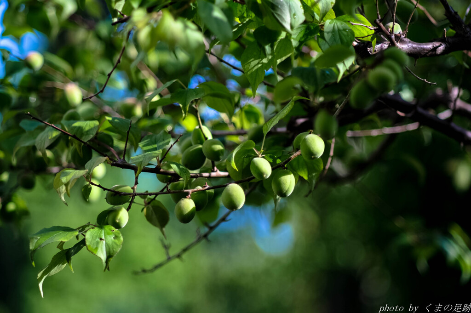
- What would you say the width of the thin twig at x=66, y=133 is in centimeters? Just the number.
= 0.3
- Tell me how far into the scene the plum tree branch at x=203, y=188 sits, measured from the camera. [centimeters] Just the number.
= 54.6
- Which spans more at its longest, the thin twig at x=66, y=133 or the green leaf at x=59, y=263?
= thin twig
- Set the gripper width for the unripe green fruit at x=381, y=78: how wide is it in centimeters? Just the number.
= 2.7
